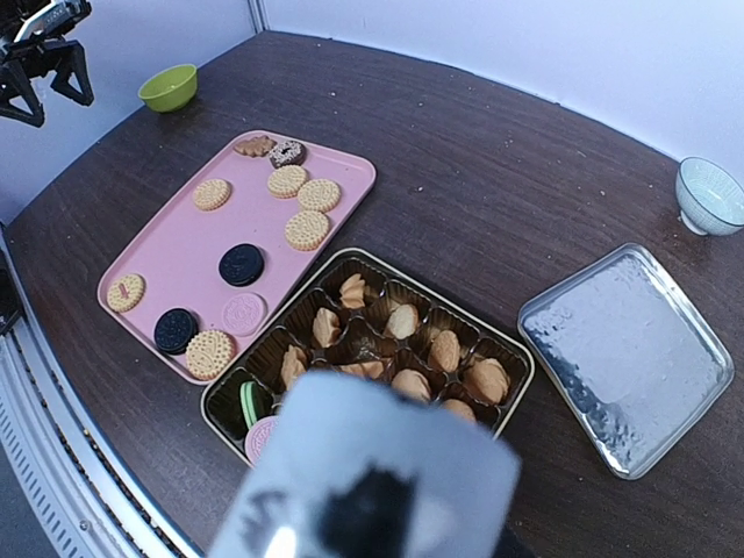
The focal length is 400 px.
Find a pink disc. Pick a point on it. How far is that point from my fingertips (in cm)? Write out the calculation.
Where the fingertips would meet: pixel (384, 487), depth ≈ 9.2 cm
Pink disc: pixel (244, 313), depth ≈ 35.0 cm
Forward = object depth − fingertip depth = 35.0 − 9.2 = 25.8 cm
Right of the fingertips ≈ -12.5 cm
Down from the fingertips ≈ -2.0 cm
Distance = √(forward² + right² + down²) = √(25.8² + (-12.5)² + (-2.0)²) = 28.7 cm
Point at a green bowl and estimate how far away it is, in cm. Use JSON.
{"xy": [177, 90], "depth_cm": 54.6}
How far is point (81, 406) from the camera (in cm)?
31.0
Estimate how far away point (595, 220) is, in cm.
39.6
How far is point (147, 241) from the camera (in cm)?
41.9
